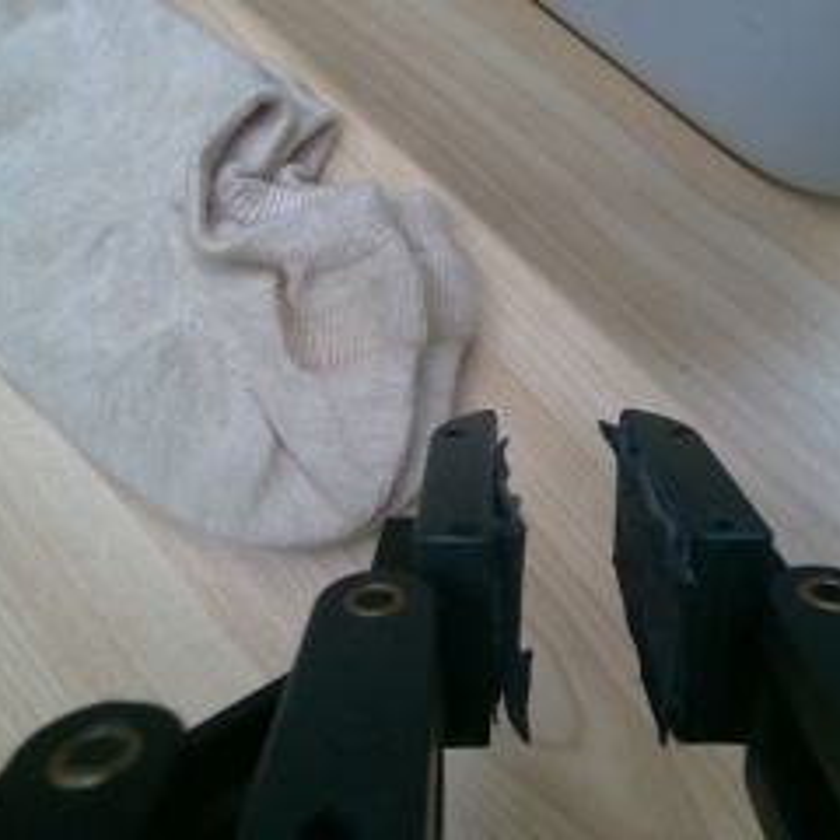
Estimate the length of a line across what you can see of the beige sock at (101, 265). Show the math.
True span ≈ 9.0 cm
Endpoints: (6, 374), (273, 68)
Span in pixels = √((273 - 6)² + (374 - 68)²) = 406 px
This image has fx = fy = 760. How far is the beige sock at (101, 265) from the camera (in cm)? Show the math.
Depth = focal length × true span / span in pixels = 760 × 9.0 / 406 = 16.8 cm
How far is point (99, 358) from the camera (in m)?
0.16
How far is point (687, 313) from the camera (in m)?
0.15
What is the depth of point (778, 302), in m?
0.15
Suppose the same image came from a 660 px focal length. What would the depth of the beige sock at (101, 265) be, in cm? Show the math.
Depth = focal length × true span / span in pixels = 660 × 9.0 / 406 = 14.6 cm
